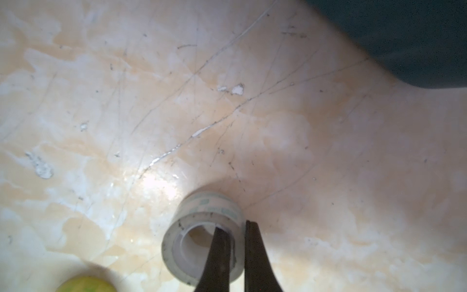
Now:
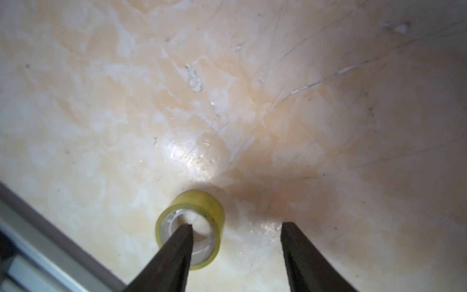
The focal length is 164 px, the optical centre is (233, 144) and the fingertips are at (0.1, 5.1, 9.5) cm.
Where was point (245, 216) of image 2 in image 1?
[139, 288]
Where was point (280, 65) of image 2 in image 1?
[133, 137]
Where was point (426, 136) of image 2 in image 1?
[281, 177]
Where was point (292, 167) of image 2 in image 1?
[173, 230]
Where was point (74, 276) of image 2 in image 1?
out of view
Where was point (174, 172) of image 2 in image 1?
[44, 266]
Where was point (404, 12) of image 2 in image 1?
[236, 75]
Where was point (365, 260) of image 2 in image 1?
out of view
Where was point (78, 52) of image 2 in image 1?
out of view
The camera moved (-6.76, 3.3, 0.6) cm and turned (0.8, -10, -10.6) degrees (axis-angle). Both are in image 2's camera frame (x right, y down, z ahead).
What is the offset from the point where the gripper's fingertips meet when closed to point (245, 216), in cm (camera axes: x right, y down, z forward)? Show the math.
In image 1: (139, 288)
Lens distortion: small
Without the rotation = (139, 288) rotated by (-0.8, 10, 10.6) degrees = (151, 263)
Disparity in x = 151 − 245 = -94 px
Pixels from centre = 151 − 233 = -82 px
Depth = (focal length × move right − pixels from centre × move ahead) ÷ disparity = (164 × (-6.76) − (-82) × 0.6) ÷ (-94) = (-1108.64 − (-49.2)) ÷ (-94) = -1059.44 ÷ (-94) = 11.3 cm
Right of the camera ≈ 0.8 cm
Down from the camera ≈ 4.6 cm
From the fingertips = (right, down, depth) − fingertips = (0.8, 4.6, 11.3) − (0.1, 5.1, 9.5) = (0.7, -0.5, 1.8) cm
Would closing now pinch that exact spot? no
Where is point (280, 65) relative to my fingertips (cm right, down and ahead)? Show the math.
In image 1: (133, 137)
Lens distortion: small
Without the rotation = (133, 137) rotated by (-0.8, 10, 10.6) degrees = (171, 126)
Disparity in x = 171 − 280 = -109 px
Pixels from centre = 171 − 233 = -62 px
Depth = (focal length × move right − pixels from centre × move ahead) ÷ disparity = (164 × (-6.76) − (-62) × 0.6) ÷ (-109) = (-1108.64 − (-37.2)) ÷ (-109) = -1071.44 ÷ (-109) = 9.8 cm
Right of the camera ≈ 2.8 cm
Down from the camera ≈ -4.4 cm
From the fingertips = (right, down, depth) − fingertips = (2.8, -4.4, 9.8) − (0.1, 5.1, 9.5) = (2.7, -9.5, 0.3) cm
Would closing now pinch that exact spot? no
